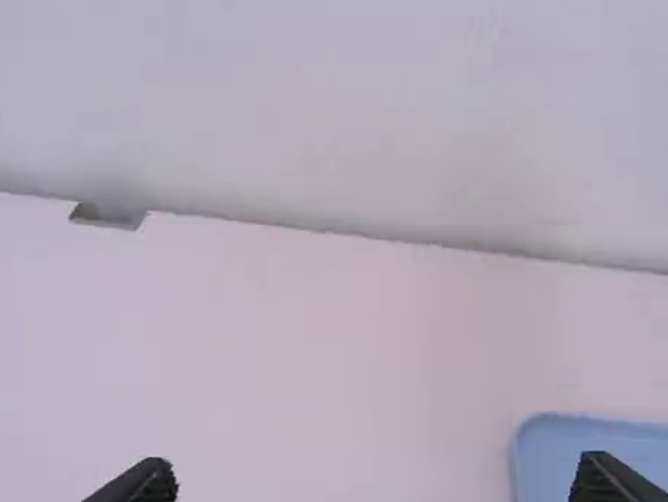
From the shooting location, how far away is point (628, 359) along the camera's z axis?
46.0cm

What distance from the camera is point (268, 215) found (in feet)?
1.91

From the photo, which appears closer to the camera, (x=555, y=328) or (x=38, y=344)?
(x=38, y=344)

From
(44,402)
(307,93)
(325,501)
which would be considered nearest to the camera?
(325,501)

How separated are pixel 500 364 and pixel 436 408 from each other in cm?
7.2

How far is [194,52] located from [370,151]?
0.555 ft

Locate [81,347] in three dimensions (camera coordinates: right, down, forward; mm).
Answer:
(-190, 73, 438)

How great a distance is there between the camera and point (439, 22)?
0.44 metres

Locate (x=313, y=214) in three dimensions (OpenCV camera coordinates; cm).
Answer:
(-2.0, -3.6, 57.5)

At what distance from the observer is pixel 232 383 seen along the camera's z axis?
1.385 ft

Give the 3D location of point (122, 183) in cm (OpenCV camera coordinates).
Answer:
(-20.8, -6.6, 57.9)

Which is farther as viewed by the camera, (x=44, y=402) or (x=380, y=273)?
(x=380, y=273)

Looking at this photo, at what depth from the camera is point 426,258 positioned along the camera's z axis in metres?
0.54

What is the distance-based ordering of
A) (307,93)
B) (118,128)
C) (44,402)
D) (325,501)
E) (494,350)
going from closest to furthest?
(325,501), (44,402), (494,350), (307,93), (118,128)

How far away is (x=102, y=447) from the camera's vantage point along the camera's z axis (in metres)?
0.38

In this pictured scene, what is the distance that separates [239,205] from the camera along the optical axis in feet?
1.90

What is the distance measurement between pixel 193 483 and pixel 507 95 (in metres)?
0.38

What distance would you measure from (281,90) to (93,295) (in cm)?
23.2

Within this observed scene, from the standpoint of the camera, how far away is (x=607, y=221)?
53.9 cm

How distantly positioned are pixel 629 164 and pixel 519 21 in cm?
17.0

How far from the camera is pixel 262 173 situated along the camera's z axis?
0.55 meters

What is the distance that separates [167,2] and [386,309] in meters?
0.30
